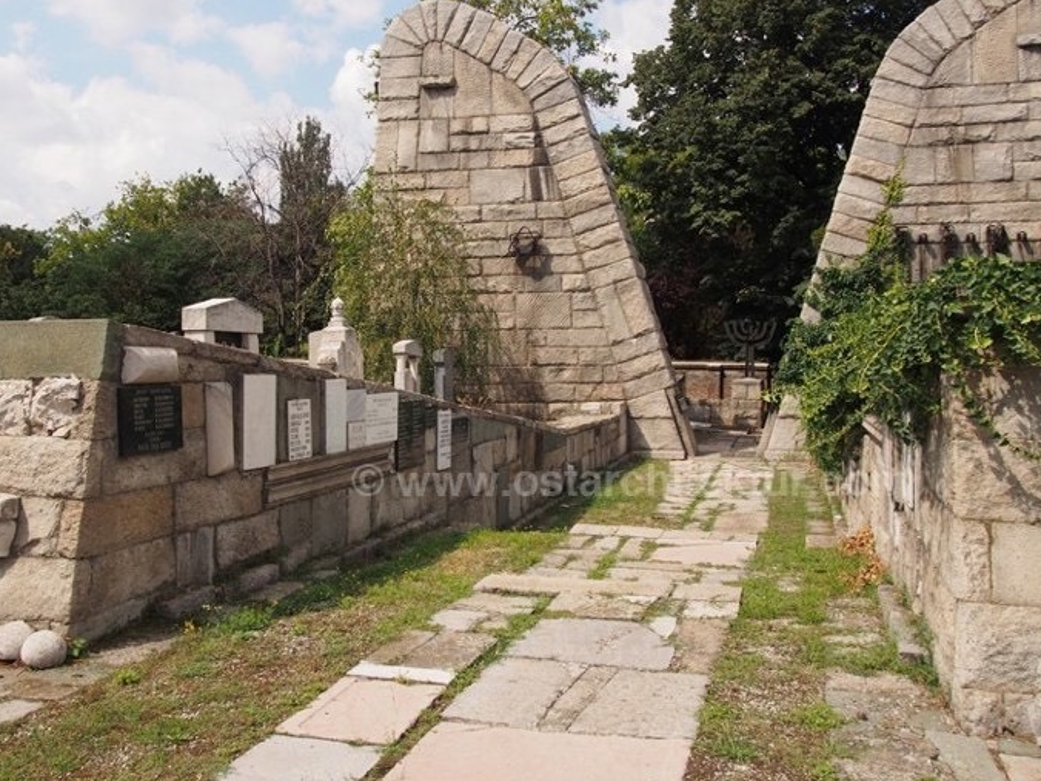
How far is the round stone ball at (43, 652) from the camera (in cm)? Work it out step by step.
Edges: (20, 649), (68, 649)
Actual size ≈ 17.9 cm
Size in the image = 68 - 20 = 48 px
Focal length ≈ 1000 px
Distance = focal length * actual size / size in the image = 1000 * 17.9 / 48 = 372.9 cm
